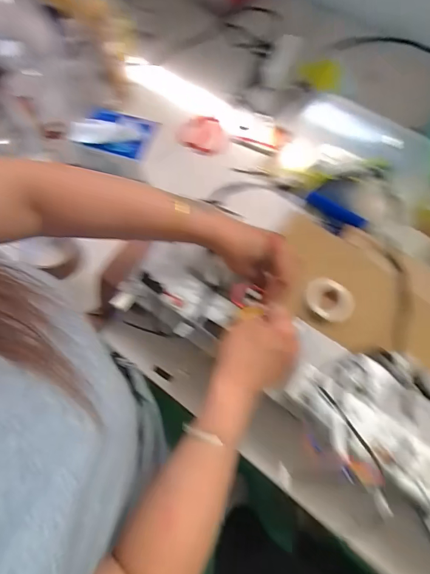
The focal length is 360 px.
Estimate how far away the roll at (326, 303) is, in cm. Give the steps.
Endpoints: (304, 300), (354, 300)
Real span ~ 7.6 cm
Apparent span = 354 - 304 = 50 px
Distance = focal length * real span / apparent span = 360 * 7.6 / 50 = 54.7 cm
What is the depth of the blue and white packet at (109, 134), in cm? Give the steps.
Endpoints: (74, 123), (149, 143)
Real span ~ 13.5 cm
Apparent span = sqrt((149 - 74)**2 + (143 - 123)**2) = 78 px
Distance = focal length * real span / apparent span = 360 * 13.5 / 78 = 62.3 cm
